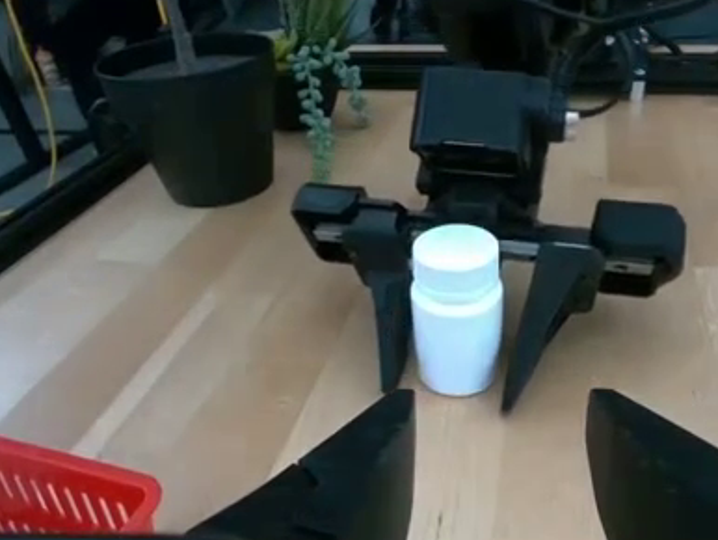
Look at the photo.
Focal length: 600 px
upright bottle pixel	(456, 311)
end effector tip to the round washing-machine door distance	not in the image
